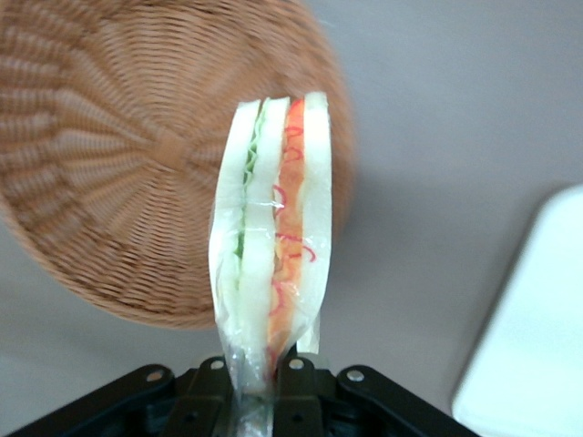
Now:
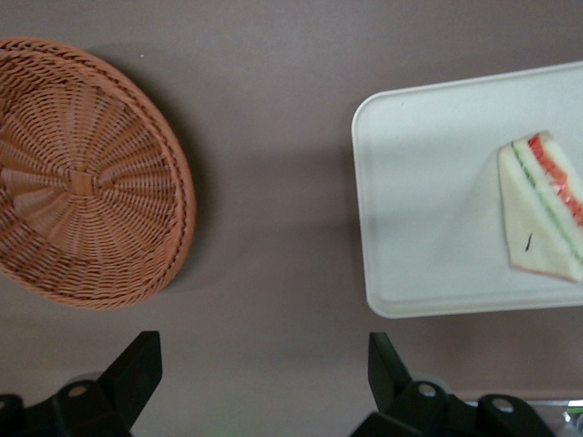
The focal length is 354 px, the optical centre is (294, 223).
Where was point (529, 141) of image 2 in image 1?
out of view
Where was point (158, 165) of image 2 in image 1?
hidden
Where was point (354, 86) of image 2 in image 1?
[563, 166]
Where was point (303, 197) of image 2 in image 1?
[437, 266]
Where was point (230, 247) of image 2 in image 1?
hidden
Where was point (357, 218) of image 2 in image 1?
[485, 311]
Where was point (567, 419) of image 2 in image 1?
out of view
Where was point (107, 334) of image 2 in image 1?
[101, 339]
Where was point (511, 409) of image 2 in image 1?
on the gripper
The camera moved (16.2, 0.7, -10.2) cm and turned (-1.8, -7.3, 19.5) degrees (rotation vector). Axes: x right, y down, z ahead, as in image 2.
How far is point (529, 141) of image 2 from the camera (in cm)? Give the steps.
Match in image 1: out of view, so can't triangulate
Depth: about 35.2 cm
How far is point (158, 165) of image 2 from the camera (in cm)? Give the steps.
Match in image 1: hidden, so can't triangulate
Depth: about 38.8 cm
